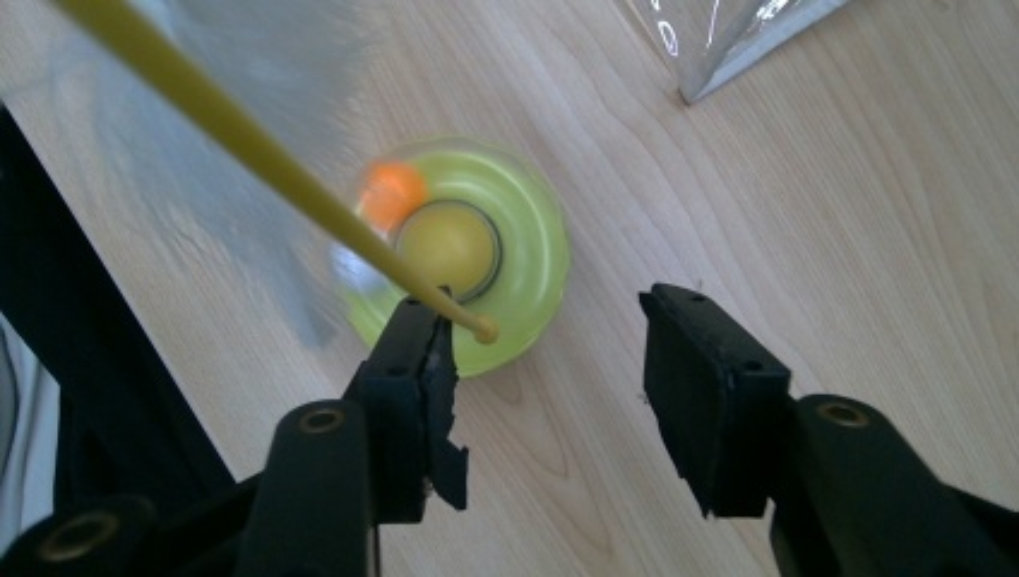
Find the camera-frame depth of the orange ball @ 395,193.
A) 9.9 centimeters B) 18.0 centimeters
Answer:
B
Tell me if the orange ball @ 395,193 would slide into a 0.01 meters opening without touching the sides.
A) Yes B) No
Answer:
B
